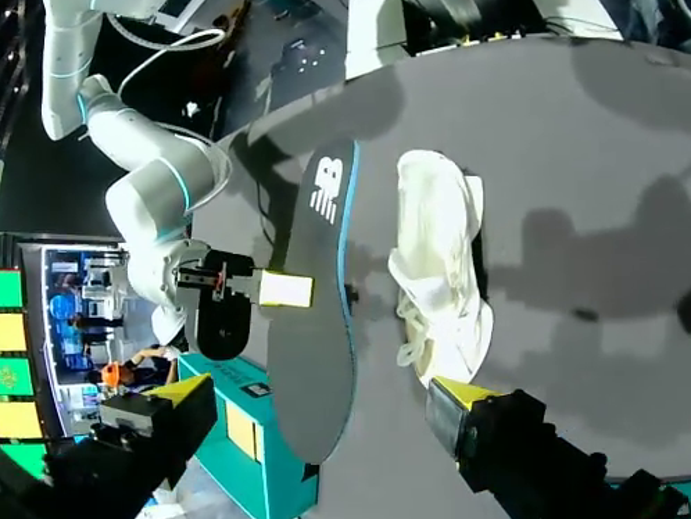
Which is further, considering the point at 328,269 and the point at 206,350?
the point at 206,350

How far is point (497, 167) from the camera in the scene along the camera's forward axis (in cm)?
33.3

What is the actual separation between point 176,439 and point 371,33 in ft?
3.38

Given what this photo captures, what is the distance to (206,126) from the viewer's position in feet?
8.41

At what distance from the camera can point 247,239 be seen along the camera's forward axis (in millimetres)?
663

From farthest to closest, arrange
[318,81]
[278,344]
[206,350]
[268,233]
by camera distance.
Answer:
1. [318,81]
2. [268,233]
3. [206,350]
4. [278,344]

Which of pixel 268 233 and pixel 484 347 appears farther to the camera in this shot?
pixel 268 233

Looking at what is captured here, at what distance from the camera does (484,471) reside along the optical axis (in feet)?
0.20

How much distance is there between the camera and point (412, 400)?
0.39 meters

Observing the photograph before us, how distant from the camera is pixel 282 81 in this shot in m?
1.86

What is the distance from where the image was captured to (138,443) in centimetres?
5.2

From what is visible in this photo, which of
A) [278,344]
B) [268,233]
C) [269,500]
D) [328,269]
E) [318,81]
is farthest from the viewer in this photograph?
[318,81]

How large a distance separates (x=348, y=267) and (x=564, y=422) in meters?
0.40

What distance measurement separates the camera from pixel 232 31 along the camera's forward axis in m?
2.39

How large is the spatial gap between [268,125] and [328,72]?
1273 millimetres

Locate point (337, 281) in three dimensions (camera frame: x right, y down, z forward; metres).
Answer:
(-0.005, 0.015, 0.200)

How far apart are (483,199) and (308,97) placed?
427mm

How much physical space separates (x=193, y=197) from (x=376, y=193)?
27.4cm

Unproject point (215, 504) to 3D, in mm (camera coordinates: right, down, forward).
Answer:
(-1699, 3264, 2606)

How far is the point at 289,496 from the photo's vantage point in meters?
0.42

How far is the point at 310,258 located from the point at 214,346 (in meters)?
0.14

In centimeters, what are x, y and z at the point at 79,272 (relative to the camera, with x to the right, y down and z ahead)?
(-517.5, 18.0, 399.0)

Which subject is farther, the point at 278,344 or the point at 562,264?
the point at 562,264
